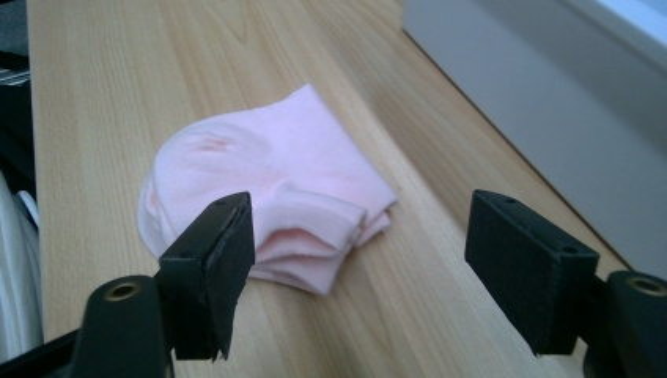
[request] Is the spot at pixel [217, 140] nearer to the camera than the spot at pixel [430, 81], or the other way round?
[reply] spot at pixel [217, 140]
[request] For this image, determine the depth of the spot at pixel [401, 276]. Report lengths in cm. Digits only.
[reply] 14.4
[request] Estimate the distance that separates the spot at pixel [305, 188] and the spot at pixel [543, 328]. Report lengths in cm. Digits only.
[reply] 10.1
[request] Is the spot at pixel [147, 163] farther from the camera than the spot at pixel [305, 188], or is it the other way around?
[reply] spot at pixel [147, 163]
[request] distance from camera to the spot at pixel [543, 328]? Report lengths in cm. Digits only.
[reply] 6.8
